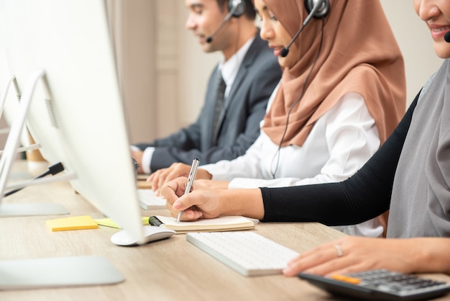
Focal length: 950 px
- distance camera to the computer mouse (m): 1.64
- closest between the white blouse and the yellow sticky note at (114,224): yellow sticky note
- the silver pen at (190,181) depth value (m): 1.87
